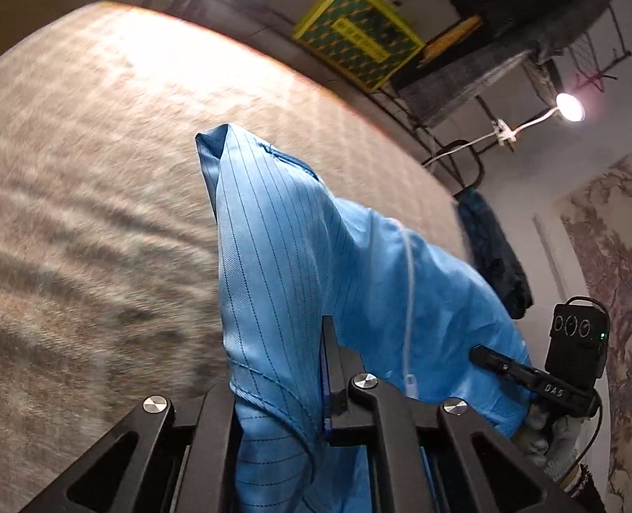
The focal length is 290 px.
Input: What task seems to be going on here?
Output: Handling or folding a garment
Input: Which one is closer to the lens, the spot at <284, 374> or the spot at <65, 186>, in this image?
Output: spot at <284, 374>
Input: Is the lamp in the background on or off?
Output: The lamp is on and glowing brightly.
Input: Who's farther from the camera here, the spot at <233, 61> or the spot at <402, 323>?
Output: spot at <233, 61>
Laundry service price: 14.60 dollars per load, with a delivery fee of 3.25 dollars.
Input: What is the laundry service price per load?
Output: The laundry service price is 14.60 dollars per load.
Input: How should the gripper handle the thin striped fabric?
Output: Pinch it gently and avoid snagging it
